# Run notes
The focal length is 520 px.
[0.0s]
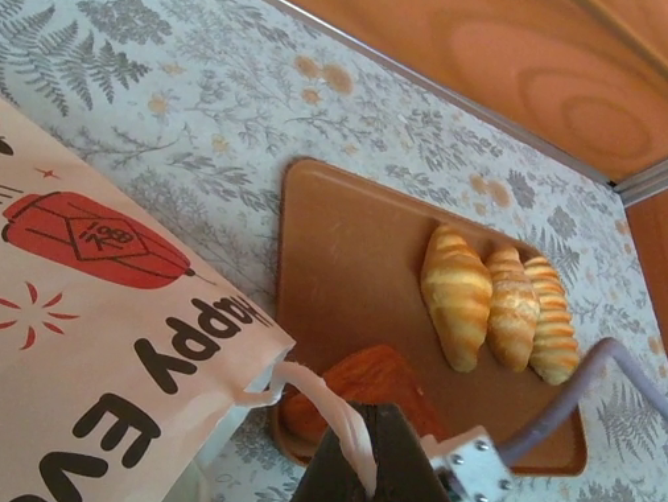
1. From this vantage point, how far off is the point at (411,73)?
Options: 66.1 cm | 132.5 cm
66.1 cm
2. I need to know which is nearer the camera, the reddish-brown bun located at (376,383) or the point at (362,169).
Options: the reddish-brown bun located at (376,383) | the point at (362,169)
the reddish-brown bun located at (376,383)
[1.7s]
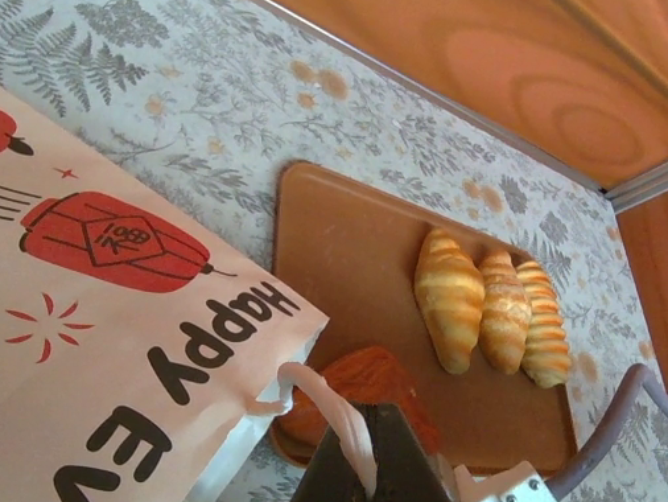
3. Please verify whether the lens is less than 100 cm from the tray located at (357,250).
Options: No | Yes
Yes
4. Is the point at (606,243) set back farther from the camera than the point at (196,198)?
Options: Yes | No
Yes
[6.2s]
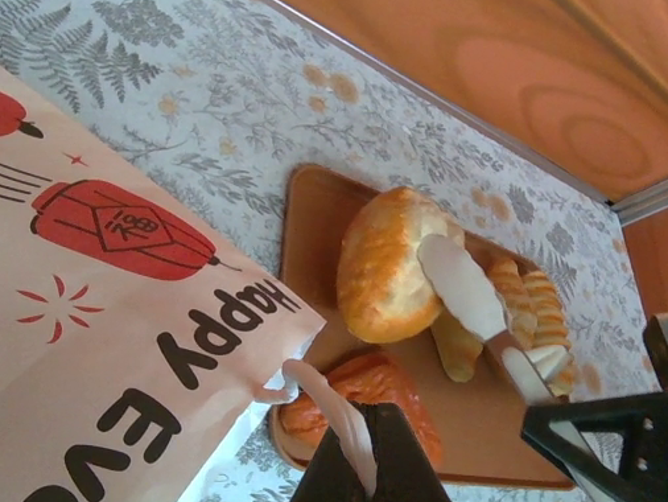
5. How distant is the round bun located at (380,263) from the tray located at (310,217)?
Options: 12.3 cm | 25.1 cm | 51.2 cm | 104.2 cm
12.3 cm
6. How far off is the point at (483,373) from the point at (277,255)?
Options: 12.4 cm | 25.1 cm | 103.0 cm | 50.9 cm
25.1 cm
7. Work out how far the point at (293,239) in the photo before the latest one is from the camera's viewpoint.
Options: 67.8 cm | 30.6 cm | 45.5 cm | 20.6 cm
45.5 cm
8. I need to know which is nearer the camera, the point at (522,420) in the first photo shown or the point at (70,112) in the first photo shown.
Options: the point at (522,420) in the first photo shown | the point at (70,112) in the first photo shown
the point at (70,112) in the first photo shown
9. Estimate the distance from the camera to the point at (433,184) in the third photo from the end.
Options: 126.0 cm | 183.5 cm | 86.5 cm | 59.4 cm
59.4 cm
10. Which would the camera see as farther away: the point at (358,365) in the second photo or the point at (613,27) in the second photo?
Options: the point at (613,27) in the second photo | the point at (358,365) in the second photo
the point at (613,27) in the second photo
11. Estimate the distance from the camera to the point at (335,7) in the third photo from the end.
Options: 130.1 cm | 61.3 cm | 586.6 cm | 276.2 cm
61.3 cm
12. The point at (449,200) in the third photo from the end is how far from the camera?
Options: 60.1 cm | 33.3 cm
60.1 cm
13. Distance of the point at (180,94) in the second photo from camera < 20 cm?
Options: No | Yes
No
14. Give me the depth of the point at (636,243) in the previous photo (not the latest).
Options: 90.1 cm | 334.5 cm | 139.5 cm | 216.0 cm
90.1 cm
